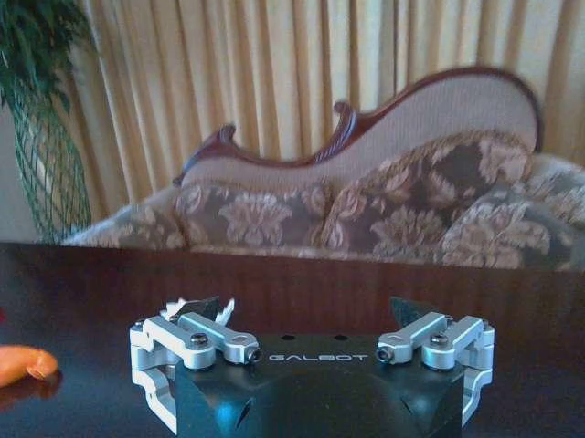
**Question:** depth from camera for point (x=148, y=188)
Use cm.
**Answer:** 261.3

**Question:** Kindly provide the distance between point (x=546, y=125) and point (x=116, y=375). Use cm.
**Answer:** 228.1

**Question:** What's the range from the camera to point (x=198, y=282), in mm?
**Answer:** 511

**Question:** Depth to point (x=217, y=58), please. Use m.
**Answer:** 2.174

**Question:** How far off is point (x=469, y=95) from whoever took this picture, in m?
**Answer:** 1.422

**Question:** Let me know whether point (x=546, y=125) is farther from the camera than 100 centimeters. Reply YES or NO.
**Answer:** YES

